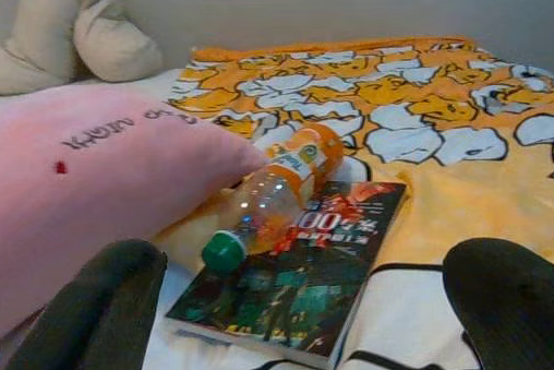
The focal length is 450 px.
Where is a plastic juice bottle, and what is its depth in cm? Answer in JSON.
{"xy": [271, 198], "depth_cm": 36.8}
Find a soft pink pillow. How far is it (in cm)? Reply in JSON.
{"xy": [48, 176], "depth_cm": 29.9}
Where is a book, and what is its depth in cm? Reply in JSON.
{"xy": [288, 303], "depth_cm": 31.2}
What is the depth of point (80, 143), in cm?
31.9
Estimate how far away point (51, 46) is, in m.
1.111
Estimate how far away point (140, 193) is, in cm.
33.8
